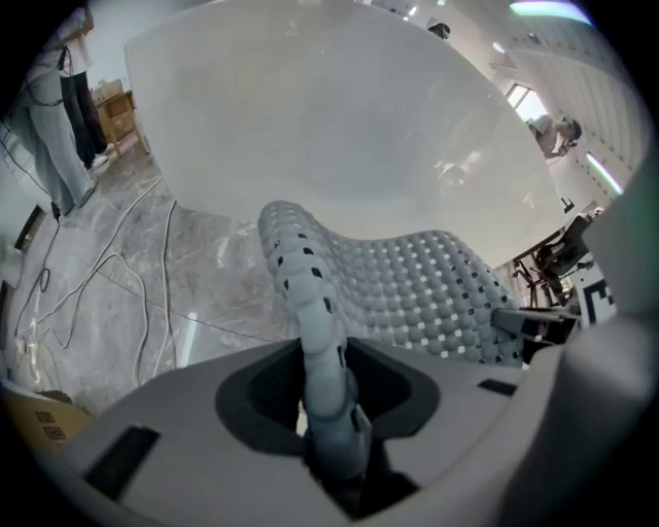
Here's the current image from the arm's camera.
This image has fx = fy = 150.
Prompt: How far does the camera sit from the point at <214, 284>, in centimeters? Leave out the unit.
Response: 37.9

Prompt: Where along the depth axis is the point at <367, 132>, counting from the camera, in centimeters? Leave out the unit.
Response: 23.9

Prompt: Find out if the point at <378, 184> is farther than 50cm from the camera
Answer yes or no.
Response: no

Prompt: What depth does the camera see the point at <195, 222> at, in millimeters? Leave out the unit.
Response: 434

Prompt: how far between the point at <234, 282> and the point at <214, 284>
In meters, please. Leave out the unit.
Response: 0.058

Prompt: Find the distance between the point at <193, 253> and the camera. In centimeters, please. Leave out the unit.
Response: 39.3

